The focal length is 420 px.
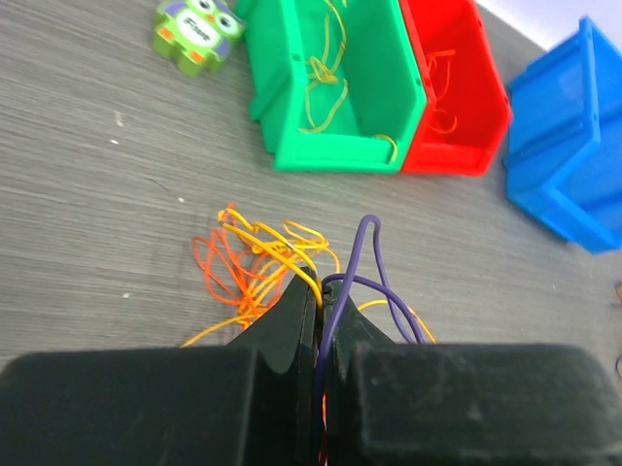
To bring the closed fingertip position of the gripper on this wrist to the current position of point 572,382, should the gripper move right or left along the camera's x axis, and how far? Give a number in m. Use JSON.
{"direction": "right", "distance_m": 0.017}

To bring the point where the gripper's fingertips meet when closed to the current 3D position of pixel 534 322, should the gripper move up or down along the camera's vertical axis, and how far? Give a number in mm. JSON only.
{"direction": "down", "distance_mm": 79}

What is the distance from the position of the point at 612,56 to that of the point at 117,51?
56.5 cm

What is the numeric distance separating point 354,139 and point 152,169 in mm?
148

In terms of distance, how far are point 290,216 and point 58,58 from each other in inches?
7.33

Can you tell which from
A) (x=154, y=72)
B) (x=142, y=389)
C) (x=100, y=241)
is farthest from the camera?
(x=154, y=72)

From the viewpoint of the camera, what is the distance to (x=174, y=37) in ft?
0.999

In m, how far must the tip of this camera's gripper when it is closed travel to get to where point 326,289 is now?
0.025

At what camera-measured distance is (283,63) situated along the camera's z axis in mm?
285

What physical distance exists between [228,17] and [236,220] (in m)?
0.164

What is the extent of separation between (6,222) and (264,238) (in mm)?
155

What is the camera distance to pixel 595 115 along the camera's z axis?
0.415 meters

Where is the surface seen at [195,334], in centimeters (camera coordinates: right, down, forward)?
(-7.3, 6.4, 26.9)

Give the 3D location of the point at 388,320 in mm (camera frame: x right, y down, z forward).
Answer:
(65, 73, 348)

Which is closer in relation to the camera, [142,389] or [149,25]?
[142,389]

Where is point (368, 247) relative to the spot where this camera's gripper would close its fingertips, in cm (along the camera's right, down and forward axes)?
(4.7, -0.7, 21.2)

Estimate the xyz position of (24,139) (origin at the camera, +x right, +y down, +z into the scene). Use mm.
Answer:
(-169, -55, 254)

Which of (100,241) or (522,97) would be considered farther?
(522,97)

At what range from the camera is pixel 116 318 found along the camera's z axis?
25.0 centimetres

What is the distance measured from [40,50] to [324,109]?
8.35 inches

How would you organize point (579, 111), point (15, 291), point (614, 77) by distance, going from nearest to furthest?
point (15, 291)
point (579, 111)
point (614, 77)

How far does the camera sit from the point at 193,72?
31.9 centimetres

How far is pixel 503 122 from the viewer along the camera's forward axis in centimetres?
39.8

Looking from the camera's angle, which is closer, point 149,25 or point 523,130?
point 149,25

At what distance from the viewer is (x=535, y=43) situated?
661mm

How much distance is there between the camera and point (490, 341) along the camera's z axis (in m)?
0.405

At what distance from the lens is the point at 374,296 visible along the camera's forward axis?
13.71 inches
